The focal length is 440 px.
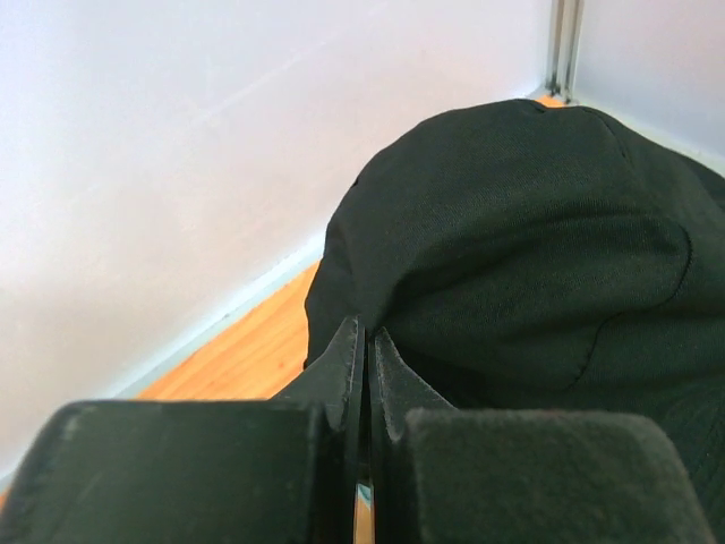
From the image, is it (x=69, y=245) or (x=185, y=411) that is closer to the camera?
(x=185, y=411)

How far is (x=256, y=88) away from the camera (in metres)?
0.444

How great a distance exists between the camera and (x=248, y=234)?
54.7 cm

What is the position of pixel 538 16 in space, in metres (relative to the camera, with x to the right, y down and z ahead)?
(0.236, -0.362, 0.610)

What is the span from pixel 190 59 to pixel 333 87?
6.20 inches

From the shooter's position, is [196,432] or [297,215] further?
[297,215]

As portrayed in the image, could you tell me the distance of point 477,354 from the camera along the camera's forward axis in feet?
0.468

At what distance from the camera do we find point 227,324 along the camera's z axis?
583 millimetres

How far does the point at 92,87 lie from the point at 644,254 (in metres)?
0.416

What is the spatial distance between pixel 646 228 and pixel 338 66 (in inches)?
16.46

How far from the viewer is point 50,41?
0.332 m

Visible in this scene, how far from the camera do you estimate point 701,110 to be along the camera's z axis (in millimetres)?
555

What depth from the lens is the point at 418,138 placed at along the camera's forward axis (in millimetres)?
172

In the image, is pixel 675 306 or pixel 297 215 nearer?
pixel 675 306

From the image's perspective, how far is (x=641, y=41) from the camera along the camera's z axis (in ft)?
1.856

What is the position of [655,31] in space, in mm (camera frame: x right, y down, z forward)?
(355, -304, 543)

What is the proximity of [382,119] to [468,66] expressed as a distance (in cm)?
14.7

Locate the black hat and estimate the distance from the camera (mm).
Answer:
[532, 251], 145 mm
